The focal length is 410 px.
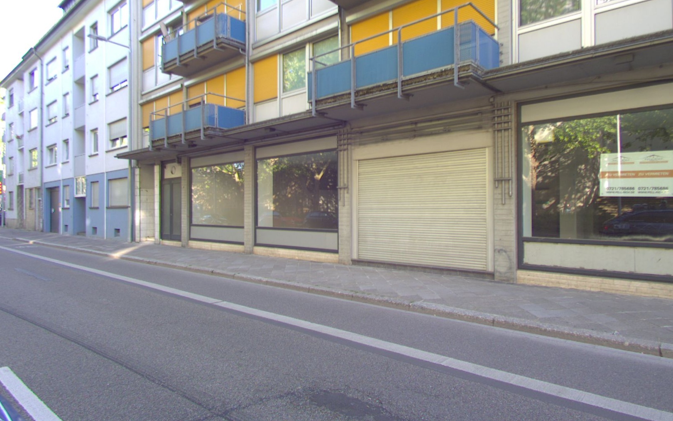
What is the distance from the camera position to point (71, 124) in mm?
24560

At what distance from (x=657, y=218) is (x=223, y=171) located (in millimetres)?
18214

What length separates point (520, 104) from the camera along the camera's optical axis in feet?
25.7

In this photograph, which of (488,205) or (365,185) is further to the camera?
(365,185)

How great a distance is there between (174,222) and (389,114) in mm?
10558

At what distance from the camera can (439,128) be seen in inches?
346

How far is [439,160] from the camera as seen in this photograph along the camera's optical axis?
8958 mm

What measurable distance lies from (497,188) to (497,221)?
2.06 ft

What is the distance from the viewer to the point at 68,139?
24.9 metres

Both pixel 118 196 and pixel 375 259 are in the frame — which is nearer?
pixel 375 259

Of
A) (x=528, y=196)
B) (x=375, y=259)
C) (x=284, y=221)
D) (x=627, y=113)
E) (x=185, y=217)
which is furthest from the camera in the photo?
(x=284, y=221)

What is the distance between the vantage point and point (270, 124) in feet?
35.7

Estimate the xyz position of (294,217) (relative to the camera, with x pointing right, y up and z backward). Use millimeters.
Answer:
(-1998, -353, -19932)

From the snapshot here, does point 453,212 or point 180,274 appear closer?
point 453,212

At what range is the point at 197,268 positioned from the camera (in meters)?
10.9

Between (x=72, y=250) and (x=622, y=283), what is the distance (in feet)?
62.1

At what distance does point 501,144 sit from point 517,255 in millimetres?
2071

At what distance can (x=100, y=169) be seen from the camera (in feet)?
70.2

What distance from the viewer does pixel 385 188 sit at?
32.4 feet

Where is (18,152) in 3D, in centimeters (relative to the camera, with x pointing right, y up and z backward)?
(-2617, 462, -3368)

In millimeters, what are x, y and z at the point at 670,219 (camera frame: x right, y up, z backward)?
(13823, -340, -17349)

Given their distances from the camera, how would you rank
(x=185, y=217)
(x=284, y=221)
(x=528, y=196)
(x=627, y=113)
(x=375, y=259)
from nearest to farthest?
1. (x=627, y=113)
2. (x=528, y=196)
3. (x=375, y=259)
4. (x=185, y=217)
5. (x=284, y=221)

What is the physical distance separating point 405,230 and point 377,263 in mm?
1075
